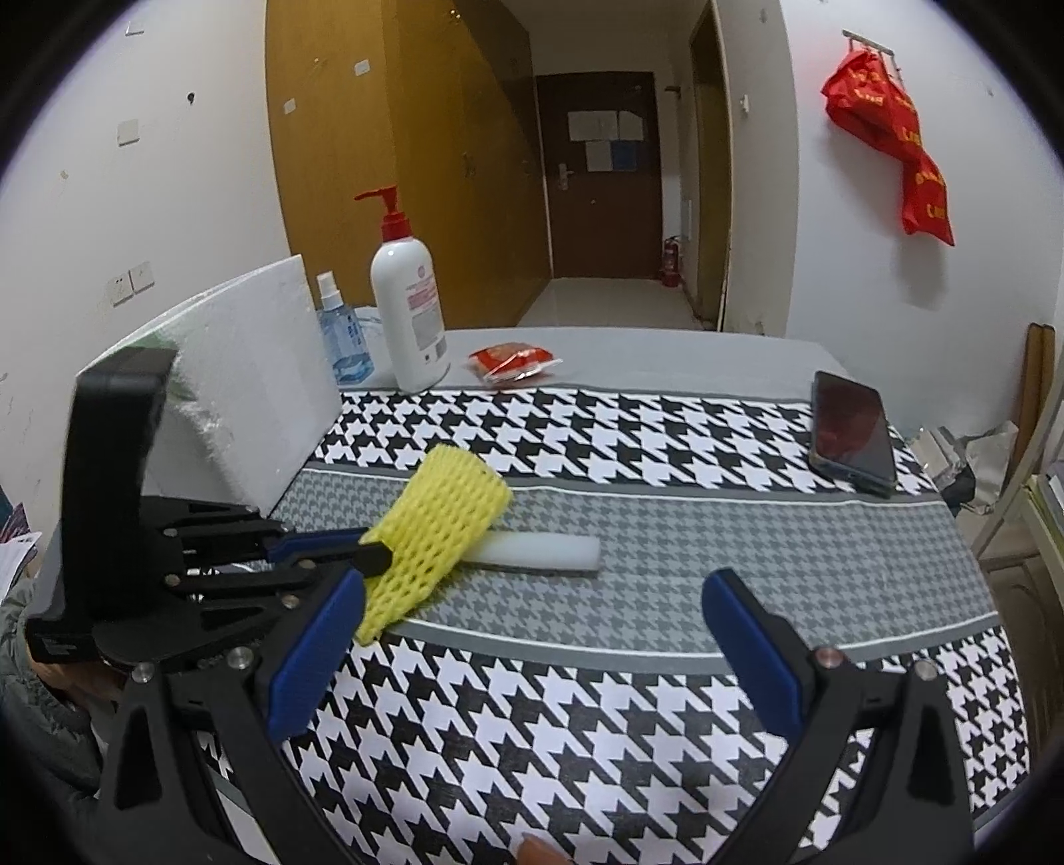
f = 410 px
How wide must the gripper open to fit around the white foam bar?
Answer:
2.0 centimetres
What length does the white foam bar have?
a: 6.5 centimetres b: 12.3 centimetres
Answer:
a
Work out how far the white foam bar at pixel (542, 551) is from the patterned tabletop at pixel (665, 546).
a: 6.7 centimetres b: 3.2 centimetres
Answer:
a
